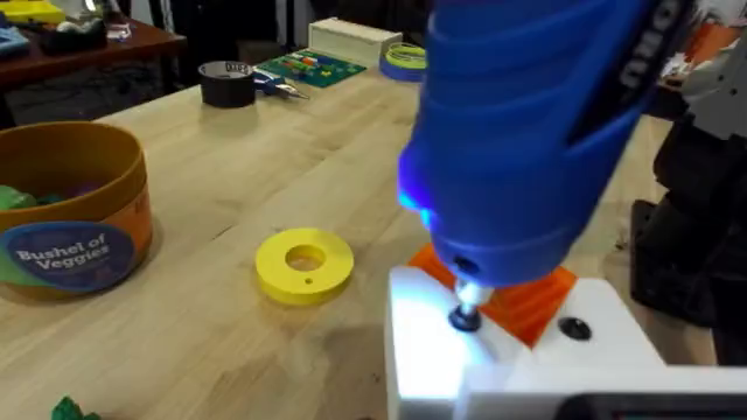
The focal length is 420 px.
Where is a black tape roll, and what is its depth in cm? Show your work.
Location: (227, 83)
Edge pixels: (201, 87), (253, 81)
Size in pixels = √((253 - 201)² + (87 - 81)²) = 52 px
Actual size ≈ 8.1 cm
Distance from the camera = focal length × actual size / size in pixels = 420 × 8.1 / 52 = 65.4 cm
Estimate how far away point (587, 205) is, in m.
0.108
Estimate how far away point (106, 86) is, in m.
2.976
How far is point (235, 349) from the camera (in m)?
0.323
